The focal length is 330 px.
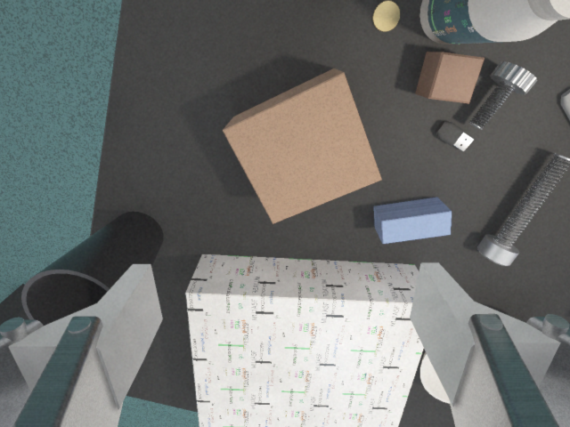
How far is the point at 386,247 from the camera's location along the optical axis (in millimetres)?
326

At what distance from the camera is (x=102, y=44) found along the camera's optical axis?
3.323ft

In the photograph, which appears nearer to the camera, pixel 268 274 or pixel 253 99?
pixel 253 99

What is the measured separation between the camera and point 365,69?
0.256 meters

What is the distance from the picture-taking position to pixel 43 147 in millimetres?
1156

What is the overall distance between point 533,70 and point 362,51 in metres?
0.134

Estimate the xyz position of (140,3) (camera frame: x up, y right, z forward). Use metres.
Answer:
(0.150, -0.103, 0.239)

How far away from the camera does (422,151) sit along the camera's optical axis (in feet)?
0.929

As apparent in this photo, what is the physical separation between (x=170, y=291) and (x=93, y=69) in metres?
0.991

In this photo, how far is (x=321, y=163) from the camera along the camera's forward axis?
0.767ft

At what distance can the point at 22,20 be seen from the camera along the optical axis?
0.989 m

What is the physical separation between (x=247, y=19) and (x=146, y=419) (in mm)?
2134

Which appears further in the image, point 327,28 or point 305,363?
point 305,363

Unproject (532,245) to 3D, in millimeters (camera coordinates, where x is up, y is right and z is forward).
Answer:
(-32, 242, 322)

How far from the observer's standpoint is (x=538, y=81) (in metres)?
0.257

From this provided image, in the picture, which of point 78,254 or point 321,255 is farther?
point 321,255

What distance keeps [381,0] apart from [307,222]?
185 millimetres
